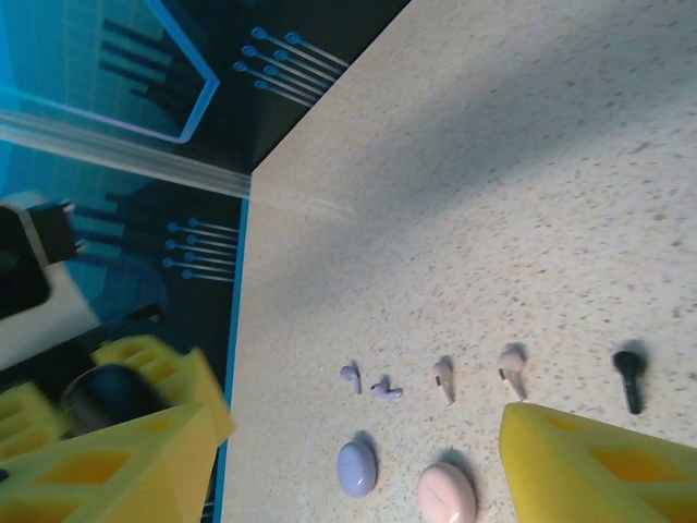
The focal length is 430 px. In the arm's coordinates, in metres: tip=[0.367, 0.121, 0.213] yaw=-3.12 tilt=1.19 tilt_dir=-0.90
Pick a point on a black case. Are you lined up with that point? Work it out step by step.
Black case: at (104, 392)
Spot straight below the gripper: right of the image
Offset right in the image: about -0.041 m
Offset up in the image: about 0.008 m
Image right, in the arm's axes = (cos(yaw), sin(yaw)) = (cos(-3.12), sin(-3.12)) = (-1.000, -0.022)
Image up, in the arm's axes = (-sin(yaw), cos(yaw)) = (0.022, -1.000)
Move = offset right * image right + offset up * image up = -0.041 * (-1.000, -0.022) + 0.008 * (0.022, -1.000) = (0.041, -0.007) m
Target = tip + move = (0.367, 0.121) + (0.041, -0.007) = (0.408, 0.114) m
Length of the move = sqrt(0.041^2 + (-0.007)^2) = 0.042 m
Lined up (within 0.02 m)? 0.042 >= 0.02, so no
